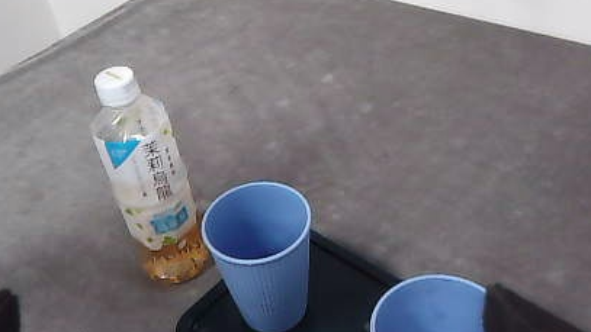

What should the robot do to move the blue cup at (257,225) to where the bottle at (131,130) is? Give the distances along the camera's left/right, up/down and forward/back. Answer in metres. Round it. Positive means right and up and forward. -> (-0.10, +0.08, -0.04)
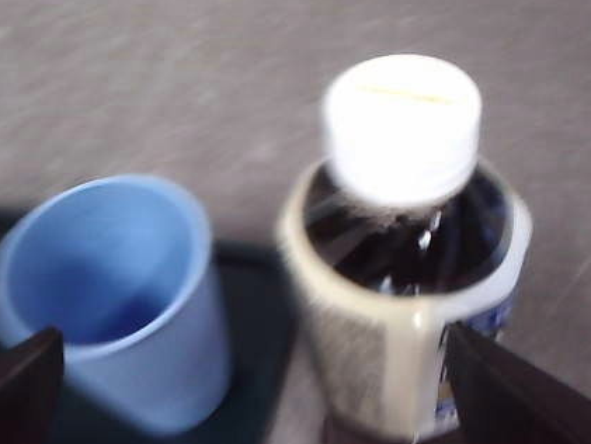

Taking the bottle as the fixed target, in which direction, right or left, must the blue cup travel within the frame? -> right
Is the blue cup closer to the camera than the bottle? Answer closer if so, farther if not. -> farther
